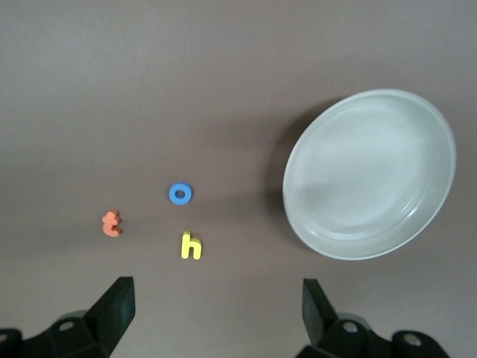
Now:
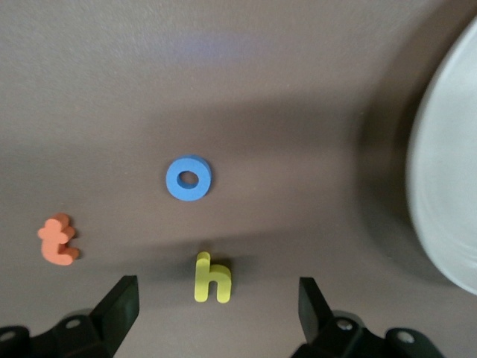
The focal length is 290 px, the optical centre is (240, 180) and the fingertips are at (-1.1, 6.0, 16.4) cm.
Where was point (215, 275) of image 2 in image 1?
[192, 243]
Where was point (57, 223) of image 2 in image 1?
[112, 214]
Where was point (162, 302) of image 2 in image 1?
[164, 258]
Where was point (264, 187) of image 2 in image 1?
[218, 198]
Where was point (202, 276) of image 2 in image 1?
[185, 244]
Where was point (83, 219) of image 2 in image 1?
[125, 212]
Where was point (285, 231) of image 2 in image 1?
[229, 219]
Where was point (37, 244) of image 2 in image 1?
[101, 224]
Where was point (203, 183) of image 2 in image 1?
[187, 196]
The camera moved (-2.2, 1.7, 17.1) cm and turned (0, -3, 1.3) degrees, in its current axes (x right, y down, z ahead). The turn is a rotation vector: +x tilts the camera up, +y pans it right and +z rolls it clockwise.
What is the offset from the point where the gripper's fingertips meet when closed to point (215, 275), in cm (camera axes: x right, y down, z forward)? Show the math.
Match in image 1: (192, 243)
Lens distortion: small
With the camera's turn undone = (192, 243) rotated by (0, 3, -1.3) degrees = (209, 243)
Parallax in y = 243 - 275 = -32 px
Pixels from centre = 243 - 180 = 63 px
Depth = (focal length · move down - pixels from centre · move ahead) / parallax = (290 · 1.7 - 63 · 17.1) / (-32) = (493 - 1077.3) / (-32) = -584.3 / (-32) = 18.3 cm
Right of the camera = (x - centre x) · depth / focal length = (215 - 240) · 18.3 / 290 = -1.6 cm
Down from the camera = (y - centre y) · depth / focal length = (275 - 180) · 18.3 / 290 = 6.0 cm
Offset = (right, down, depth) - fingertips = (-1.6, 6.0, 18.3) - (-1.1, 6.0, 16.4) = (-0.5, 0.0, 1.9) cm
Between the fingers? no
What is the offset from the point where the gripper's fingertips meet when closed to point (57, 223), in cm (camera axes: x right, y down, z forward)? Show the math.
Match in image 1: (112, 214)
Lens distortion: small
With the camera's turn undone = (112, 214) rotated by (0, 3, -1.3) degrees = (131, 216)
Parallax in x = 131 - 57 = 74 px
Pixels from centre = 131 - 240 = -109 px
Depth = (focal length · move right - pixels from centre · move ahead) / parallax = (290 · (-2.2) - (-109) · 17.1) / 74 = (-638 - (-1863.9)) / 74 = 1225.9 / 74 = 16.6 cm
Right of the camera ≈ -10.7 cm
Down from the camera ≈ 2.5 cm
Offset = (right, down, depth) - fingertips = (-10.7, 2.5, 16.6) - (-1.1, 6.0, 16.4) = (-9.6, -3.5, 0.2) cm
Between the fingers? no
